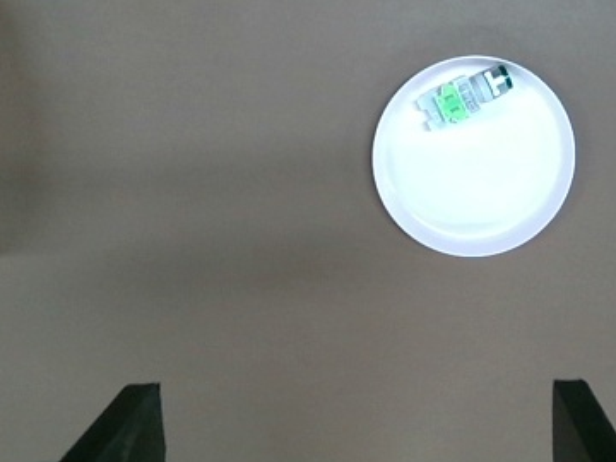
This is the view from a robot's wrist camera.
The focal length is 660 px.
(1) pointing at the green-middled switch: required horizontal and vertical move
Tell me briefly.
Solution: 2.8 in right and 2.3 in up, then it's aligned.
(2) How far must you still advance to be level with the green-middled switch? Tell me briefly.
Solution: 16.8 in from the fingertips.
